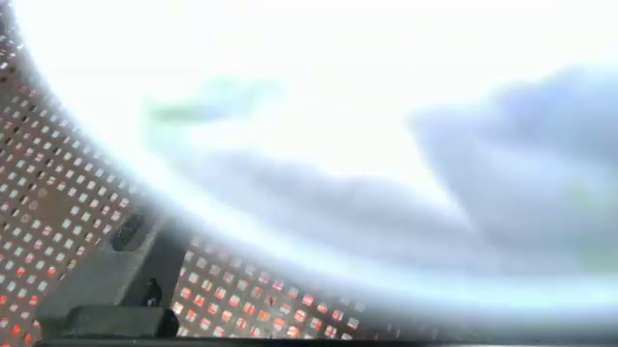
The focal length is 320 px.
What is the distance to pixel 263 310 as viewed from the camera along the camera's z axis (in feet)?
0.802
